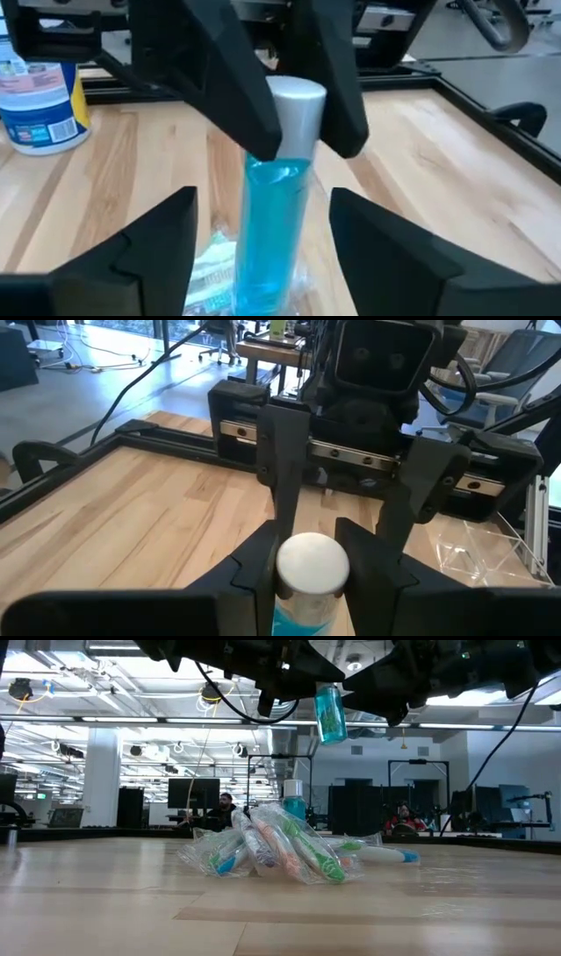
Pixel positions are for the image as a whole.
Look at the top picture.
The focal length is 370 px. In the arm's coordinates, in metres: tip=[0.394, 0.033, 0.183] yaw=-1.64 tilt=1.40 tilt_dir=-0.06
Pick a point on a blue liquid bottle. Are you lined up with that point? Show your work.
Blue liquid bottle: pixel (274, 218)
Where the gripper would land if lowered vertically: (265, 202)
Error right in the image ≈ 0.004 m
Error up in the image ≈ 0.002 m
Image right, in the arm's axes = (cos(yaw), sin(yaw)) = (cos(-1.64), sin(-1.64)) = (-0.069, -0.998)
Image up, in the arm's axes = (-sin(yaw), cos(yaw)) = (0.998, -0.069)
Move = error right × image right + error up × image up = 0.004 × (-0.069, -0.998) + 0.002 × (0.998, -0.069) = (0.002, -0.004) m
Goal = tip + move = (0.394, 0.033) + (0.002, -0.004) = (0.396, 0.029) m
Distance to move = √(0.002² + (-0.004)²) = 0.004 m
Lined up (within 0.02 m)? 0.004 < 0.02, so yes
